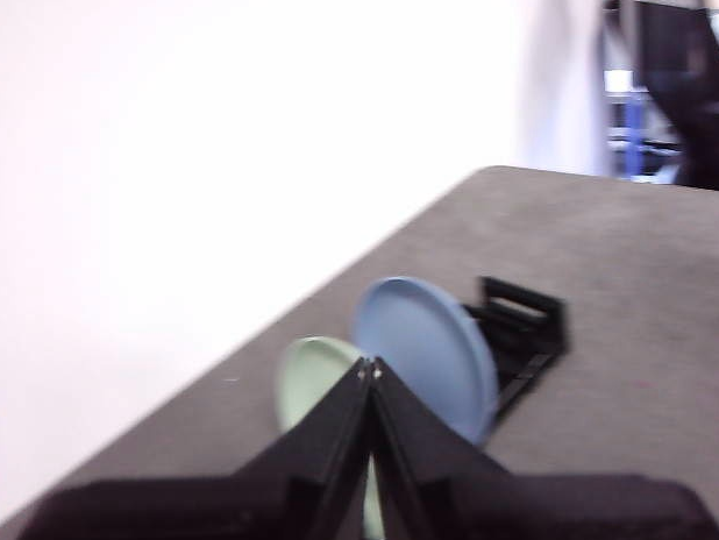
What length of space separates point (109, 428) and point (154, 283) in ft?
0.690

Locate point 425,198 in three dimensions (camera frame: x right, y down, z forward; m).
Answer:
(0.135, -0.147, 1.082)

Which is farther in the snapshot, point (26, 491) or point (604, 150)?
point (604, 150)

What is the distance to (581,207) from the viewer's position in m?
0.929

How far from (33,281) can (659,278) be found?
2.649 ft

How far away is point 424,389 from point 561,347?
20.0 cm

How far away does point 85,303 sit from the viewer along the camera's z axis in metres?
0.682

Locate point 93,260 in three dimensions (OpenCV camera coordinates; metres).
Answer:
(-0.335, -0.013, 0.676)

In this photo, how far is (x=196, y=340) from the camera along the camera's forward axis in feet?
2.625

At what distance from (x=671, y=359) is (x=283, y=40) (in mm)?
674

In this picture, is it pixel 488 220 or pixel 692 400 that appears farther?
pixel 488 220

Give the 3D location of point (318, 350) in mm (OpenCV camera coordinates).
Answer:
(-42, 82, 538)

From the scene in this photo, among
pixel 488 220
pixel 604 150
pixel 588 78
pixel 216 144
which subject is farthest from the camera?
pixel 604 150

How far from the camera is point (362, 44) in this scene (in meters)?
0.887

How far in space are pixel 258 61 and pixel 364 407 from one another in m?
0.751

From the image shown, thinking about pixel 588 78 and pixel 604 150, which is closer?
pixel 588 78

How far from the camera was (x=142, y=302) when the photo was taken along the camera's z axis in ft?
2.398

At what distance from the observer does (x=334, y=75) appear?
0.862 metres

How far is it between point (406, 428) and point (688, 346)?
652 millimetres

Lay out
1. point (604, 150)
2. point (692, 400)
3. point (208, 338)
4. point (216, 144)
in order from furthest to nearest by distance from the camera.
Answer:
point (604, 150) > point (208, 338) > point (216, 144) > point (692, 400)

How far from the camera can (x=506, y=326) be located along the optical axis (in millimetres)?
646

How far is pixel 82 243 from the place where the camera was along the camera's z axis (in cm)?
66.2

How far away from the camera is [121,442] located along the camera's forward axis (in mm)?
742
